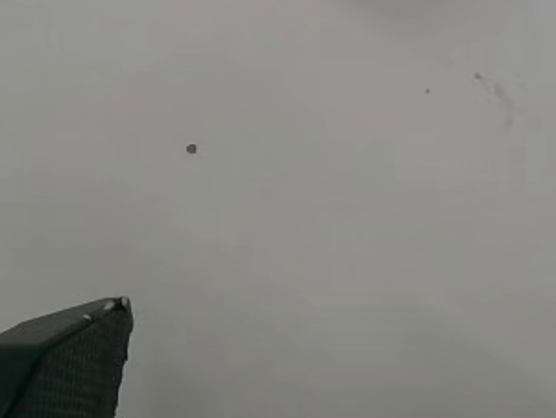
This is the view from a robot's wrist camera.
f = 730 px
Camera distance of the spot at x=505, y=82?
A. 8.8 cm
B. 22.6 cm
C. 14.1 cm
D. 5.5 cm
B.
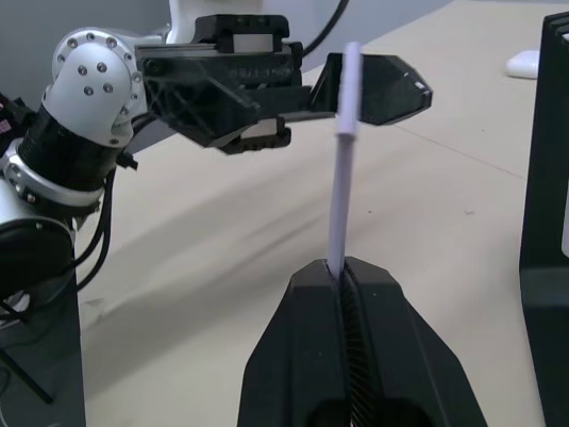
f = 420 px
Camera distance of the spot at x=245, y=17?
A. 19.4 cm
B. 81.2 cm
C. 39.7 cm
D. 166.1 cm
A.
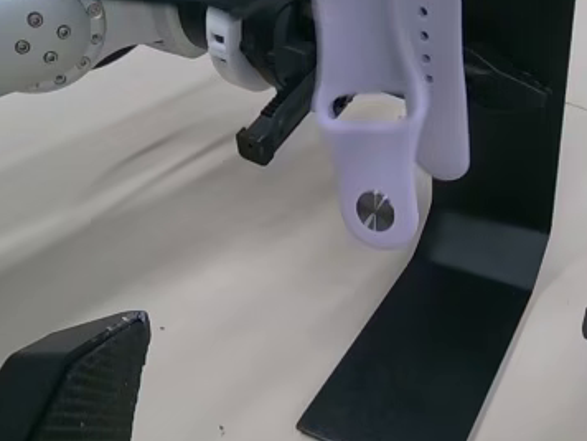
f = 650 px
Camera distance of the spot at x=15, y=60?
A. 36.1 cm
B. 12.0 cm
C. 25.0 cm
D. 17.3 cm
C.
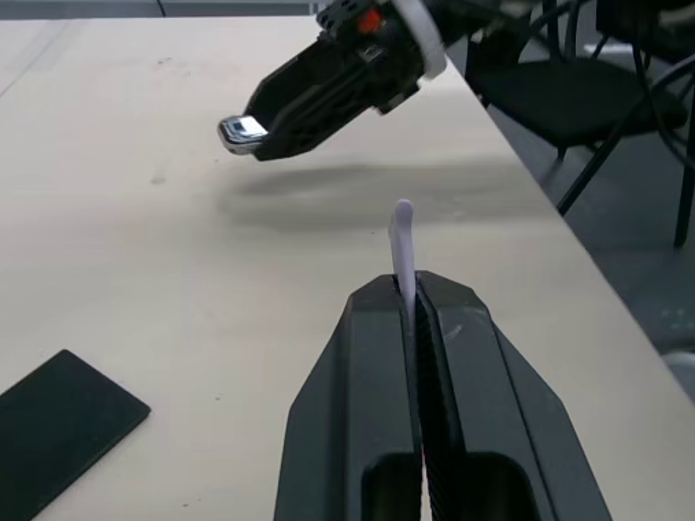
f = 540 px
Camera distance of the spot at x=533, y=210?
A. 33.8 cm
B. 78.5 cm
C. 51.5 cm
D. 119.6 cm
A.
